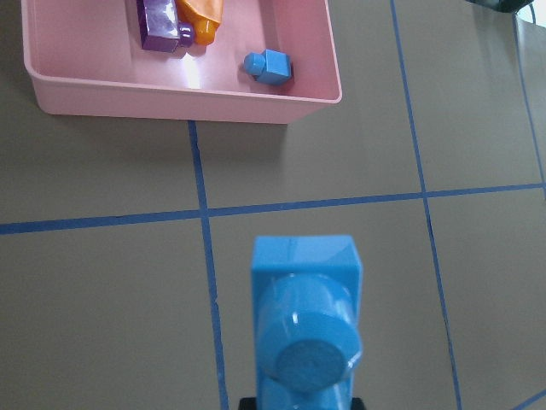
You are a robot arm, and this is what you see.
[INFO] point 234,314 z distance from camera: 47.0 cm.
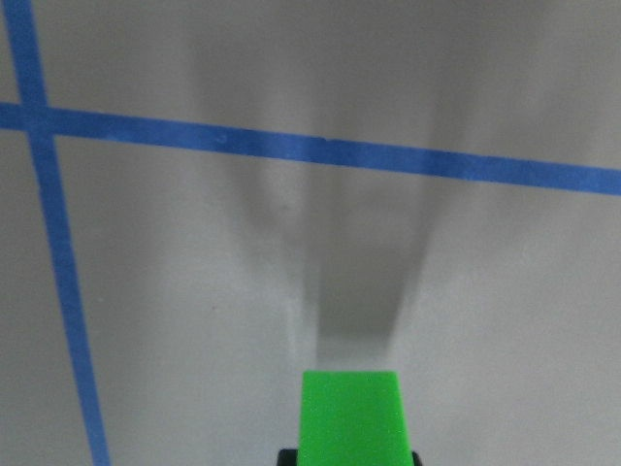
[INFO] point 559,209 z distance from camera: 18.1 cm.
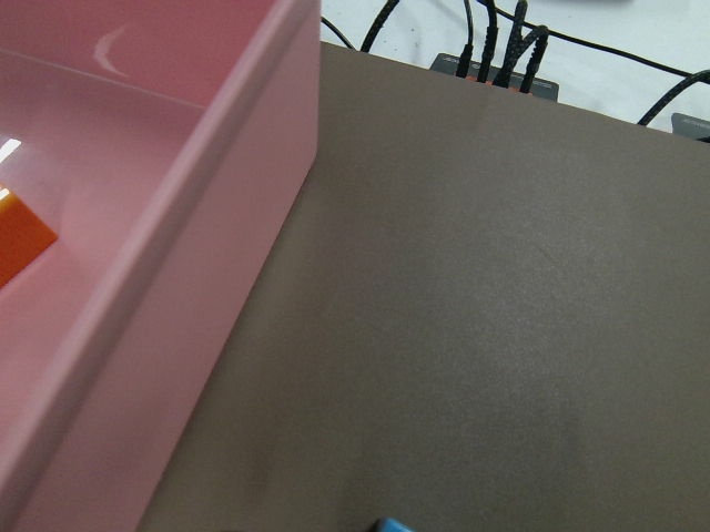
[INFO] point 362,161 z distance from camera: 24.1 cm.
